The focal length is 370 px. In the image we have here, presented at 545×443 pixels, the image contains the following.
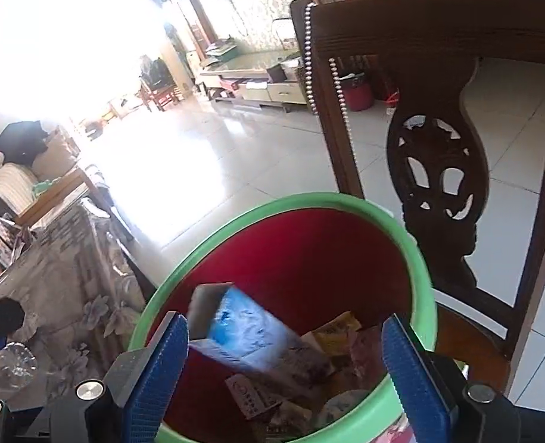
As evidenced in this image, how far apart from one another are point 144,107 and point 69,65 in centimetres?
129.2

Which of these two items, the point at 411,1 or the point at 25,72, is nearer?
the point at 411,1

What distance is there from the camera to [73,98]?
4143 millimetres

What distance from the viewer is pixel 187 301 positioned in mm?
344

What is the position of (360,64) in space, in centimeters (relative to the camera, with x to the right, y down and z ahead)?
(59.0, -107.5, 229.3)

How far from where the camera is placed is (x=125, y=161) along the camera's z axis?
361.0 cm

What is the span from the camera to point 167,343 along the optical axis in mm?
101

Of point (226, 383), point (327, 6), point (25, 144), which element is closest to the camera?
point (226, 383)

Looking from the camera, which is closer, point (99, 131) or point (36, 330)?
point (36, 330)

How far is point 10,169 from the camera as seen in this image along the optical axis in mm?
2420

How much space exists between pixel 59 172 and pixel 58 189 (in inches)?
48.41

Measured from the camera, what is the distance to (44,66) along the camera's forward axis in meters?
3.302

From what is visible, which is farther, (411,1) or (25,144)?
(25,144)

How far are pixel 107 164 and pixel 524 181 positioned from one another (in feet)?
12.657

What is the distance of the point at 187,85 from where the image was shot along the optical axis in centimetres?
474.3

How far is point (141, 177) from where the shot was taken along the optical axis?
307.4 cm

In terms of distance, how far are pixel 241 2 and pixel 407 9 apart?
10.357 feet

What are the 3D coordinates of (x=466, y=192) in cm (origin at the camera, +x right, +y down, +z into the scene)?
(25.7, -4.0, 44.0)

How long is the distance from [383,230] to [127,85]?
516.4 cm

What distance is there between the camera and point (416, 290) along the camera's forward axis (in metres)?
0.223

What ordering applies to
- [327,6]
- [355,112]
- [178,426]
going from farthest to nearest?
[355,112]
[327,6]
[178,426]

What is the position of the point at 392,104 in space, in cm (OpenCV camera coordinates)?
(70.9, -70.2, 202.9)

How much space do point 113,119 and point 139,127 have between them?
549mm
